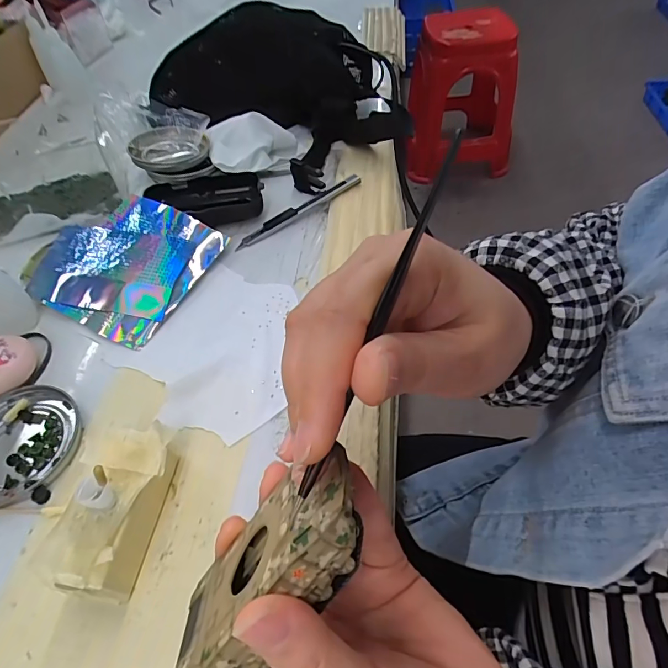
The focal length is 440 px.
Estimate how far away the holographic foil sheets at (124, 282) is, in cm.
36.6
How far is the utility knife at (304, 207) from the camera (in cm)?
40.4
